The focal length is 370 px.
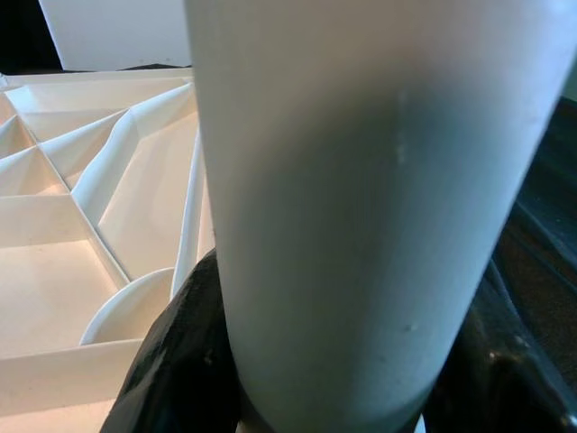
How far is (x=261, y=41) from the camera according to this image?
4.1 centimetres

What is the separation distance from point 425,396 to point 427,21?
0.184 feet

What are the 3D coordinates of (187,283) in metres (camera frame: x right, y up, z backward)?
(-0.020, -0.013, -0.069)

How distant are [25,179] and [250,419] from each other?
20.6 cm

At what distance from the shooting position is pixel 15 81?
0.38 metres

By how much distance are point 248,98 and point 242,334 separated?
1.38 inches

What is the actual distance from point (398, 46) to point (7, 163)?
0.24 m

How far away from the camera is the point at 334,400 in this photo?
0.179 feet

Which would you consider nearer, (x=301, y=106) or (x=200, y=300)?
(x=301, y=106)

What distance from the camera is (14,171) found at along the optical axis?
8.01 inches

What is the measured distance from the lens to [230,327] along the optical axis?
59 millimetres

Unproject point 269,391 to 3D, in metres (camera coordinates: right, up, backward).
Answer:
(-0.003, -0.029, -0.058)

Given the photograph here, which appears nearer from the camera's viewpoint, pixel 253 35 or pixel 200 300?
pixel 253 35

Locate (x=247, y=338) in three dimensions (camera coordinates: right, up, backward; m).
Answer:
(-0.006, -0.019, -0.056)

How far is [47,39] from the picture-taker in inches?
20.22

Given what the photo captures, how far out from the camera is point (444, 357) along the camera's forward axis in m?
0.06

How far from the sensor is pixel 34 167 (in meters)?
0.21

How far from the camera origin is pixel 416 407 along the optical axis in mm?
59

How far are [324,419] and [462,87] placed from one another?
2.02 inches

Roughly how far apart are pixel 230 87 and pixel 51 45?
2.038ft
